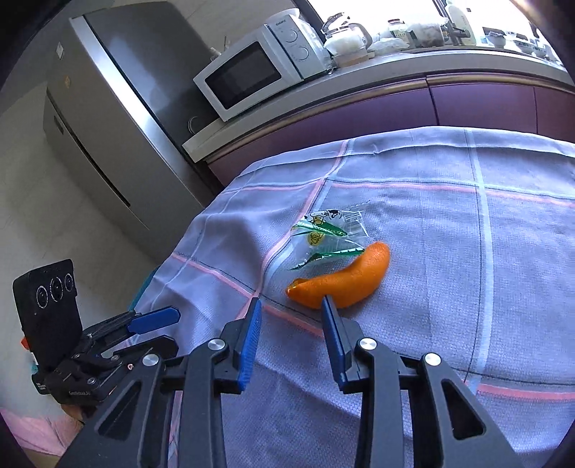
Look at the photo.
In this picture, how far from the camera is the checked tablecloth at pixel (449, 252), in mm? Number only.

119

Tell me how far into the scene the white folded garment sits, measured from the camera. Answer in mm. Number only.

white folded garment not found

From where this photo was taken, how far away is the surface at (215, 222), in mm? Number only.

298

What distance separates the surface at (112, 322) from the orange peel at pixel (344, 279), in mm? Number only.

229

